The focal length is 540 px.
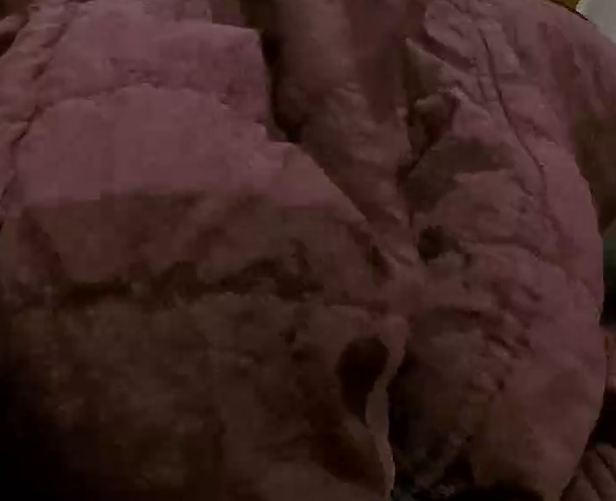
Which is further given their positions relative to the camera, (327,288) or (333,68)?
(333,68)

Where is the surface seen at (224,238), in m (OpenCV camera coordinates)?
(-0.012, -0.002, 0.079)

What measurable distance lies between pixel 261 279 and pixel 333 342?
0.046 ft

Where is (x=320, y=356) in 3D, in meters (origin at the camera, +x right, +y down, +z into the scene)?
(0.002, 0.015, 0.076)

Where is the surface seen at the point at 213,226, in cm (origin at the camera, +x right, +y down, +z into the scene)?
(-1.4, -0.4, 7.9)

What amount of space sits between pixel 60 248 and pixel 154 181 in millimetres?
18

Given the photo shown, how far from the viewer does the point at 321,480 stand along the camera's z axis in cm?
7.3

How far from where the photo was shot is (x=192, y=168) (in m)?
0.084

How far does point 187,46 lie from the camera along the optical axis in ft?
0.351

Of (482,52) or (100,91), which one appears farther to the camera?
(482,52)

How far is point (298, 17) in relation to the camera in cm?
12.4

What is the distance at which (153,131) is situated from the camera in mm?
88

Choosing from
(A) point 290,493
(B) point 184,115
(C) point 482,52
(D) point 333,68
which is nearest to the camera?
(A) point 290,493

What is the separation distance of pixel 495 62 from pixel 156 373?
5.30 inches

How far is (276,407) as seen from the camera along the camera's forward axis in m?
0.073

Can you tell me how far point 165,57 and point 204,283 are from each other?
54 millimetres

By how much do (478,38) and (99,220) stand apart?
5.18 inches

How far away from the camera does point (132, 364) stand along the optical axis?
0.231ft

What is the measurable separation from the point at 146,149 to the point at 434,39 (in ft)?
0.329

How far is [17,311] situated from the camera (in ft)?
0.230

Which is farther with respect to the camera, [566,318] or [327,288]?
[566,318]

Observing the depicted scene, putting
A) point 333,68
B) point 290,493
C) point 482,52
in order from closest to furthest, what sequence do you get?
point 290,493
point 333,68
point 482,52

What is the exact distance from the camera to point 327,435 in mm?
75
